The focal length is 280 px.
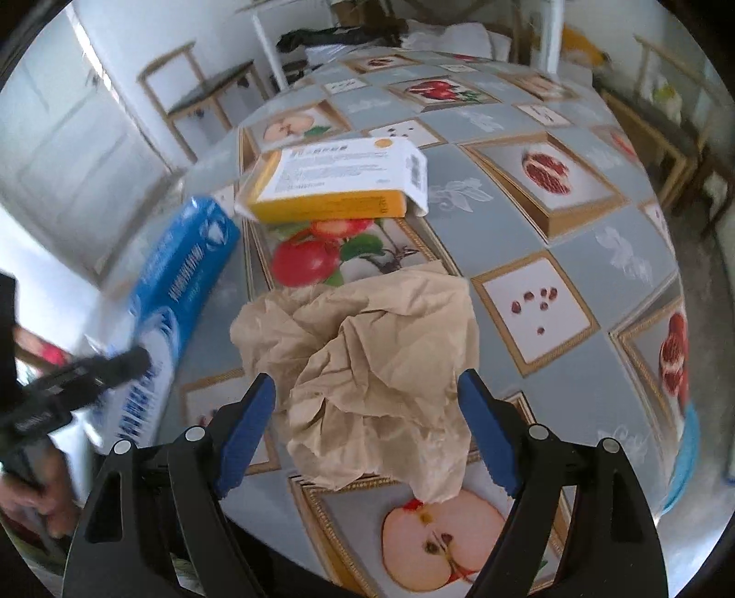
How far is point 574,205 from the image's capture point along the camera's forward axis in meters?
0.178

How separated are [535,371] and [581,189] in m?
0.181

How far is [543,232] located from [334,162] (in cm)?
16.3

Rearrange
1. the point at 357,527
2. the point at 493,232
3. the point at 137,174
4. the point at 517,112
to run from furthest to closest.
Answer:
1. the point at 137,174
2. the point at 517,112
3. the point at 493,232
4. the point at 357,527

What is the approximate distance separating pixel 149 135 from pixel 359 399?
6.100ft

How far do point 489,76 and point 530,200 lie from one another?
13.20 inches

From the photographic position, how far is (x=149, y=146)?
3.695 ft

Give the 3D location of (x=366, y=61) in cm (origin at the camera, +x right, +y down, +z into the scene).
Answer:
(0.5, -47.9, 40.9)

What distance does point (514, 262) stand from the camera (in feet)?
0.546

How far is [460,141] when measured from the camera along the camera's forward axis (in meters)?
0.233

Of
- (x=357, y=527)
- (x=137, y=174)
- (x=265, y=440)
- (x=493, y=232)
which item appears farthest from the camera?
(x=137, y=174)

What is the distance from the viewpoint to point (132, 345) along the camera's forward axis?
133mm

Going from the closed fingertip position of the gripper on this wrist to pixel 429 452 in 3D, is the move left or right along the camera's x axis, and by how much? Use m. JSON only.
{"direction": "right", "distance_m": 0.028}

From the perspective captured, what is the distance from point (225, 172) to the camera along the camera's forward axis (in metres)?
0.275

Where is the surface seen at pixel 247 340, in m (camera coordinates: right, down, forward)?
(-0.061, 0.019, 0.140)

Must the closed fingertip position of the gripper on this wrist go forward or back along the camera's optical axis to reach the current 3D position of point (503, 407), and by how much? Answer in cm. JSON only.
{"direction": "back", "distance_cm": 4.6}

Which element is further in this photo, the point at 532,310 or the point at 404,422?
the point at 532,310

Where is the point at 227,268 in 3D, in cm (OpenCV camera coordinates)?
(-10.9, -2.8, 20.5)

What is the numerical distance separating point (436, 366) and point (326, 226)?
0.133m

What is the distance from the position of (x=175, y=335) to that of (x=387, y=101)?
35.0cm

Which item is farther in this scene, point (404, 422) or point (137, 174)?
point (137, 174)

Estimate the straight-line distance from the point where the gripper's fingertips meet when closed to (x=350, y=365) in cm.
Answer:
1.1

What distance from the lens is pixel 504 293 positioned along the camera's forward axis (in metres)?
0.158

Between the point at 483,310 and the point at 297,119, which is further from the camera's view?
the point at 297,119

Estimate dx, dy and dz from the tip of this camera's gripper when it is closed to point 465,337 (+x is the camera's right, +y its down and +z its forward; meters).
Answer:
(0.048, -0.020, 0.003)

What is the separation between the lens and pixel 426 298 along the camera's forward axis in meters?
0.140

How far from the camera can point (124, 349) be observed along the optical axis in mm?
128
